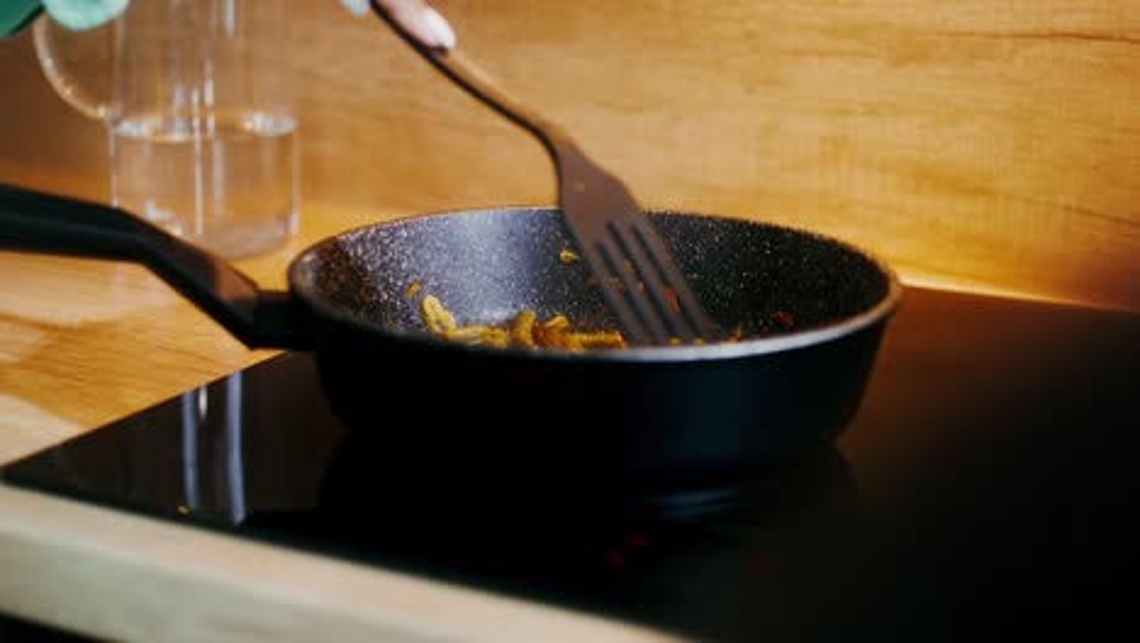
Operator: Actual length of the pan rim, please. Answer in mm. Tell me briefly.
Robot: About 250 millimetres.
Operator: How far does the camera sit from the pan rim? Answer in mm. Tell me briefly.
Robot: It's about 844 millimetres away.
